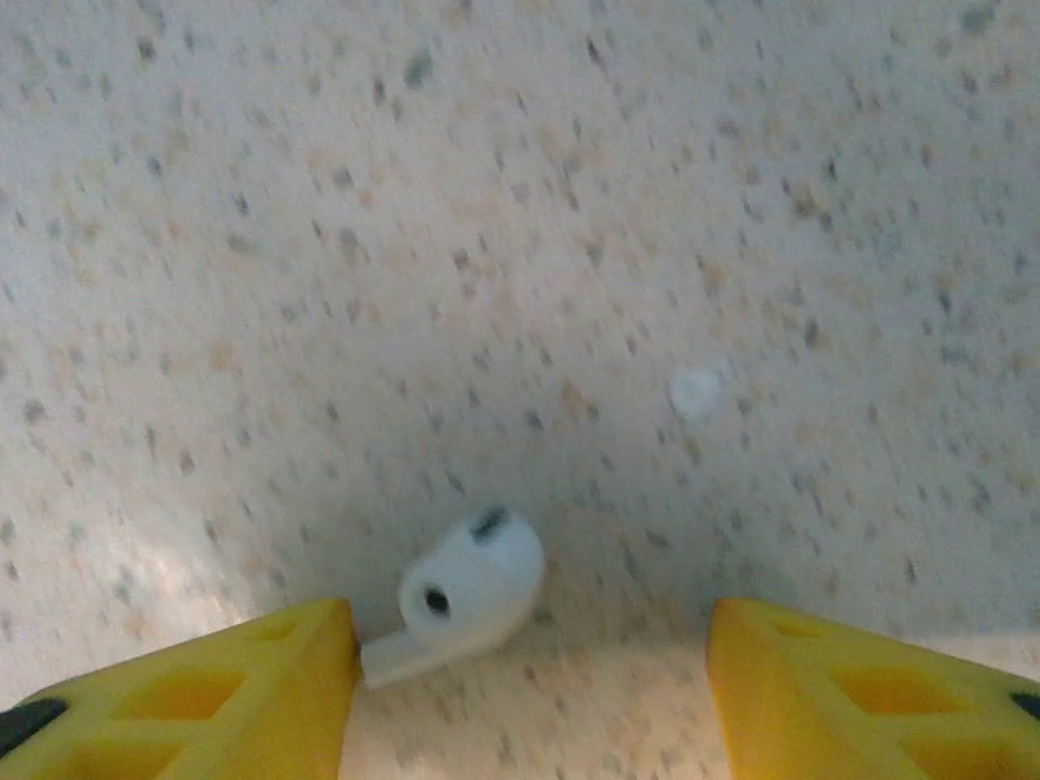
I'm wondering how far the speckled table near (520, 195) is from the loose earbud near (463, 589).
The vector from the loose earbud to the speckled table has a length of 5.8cm.
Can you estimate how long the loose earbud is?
The estimated length of the loose earbud is 3.4cm.
